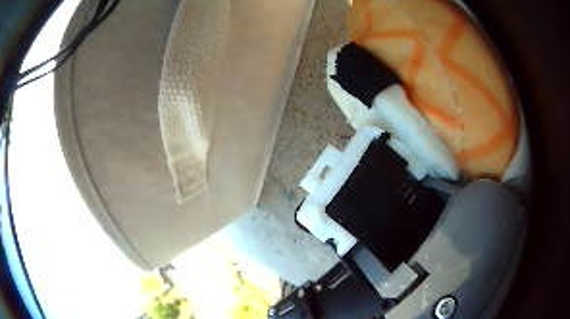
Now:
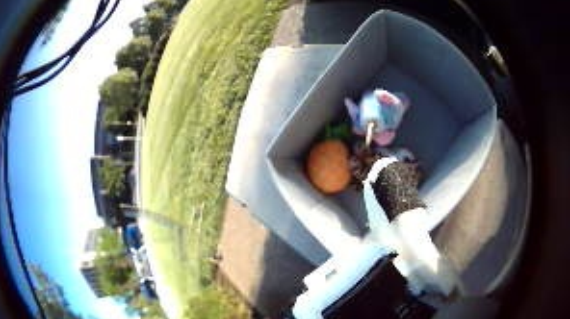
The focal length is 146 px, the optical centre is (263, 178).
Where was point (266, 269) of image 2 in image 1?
hidden
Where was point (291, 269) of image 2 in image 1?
hidden
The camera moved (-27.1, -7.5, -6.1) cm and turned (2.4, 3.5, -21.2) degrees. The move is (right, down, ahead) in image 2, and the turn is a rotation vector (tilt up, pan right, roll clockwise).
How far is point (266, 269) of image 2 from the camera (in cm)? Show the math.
Same point in image 1: hidden, so can't triangulate
Depth by eye ≈ 123.5 cm
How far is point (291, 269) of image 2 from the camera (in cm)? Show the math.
Same point in image 1: hidden, so can't triangulate
Depth by eye ≈ 105.4 cm
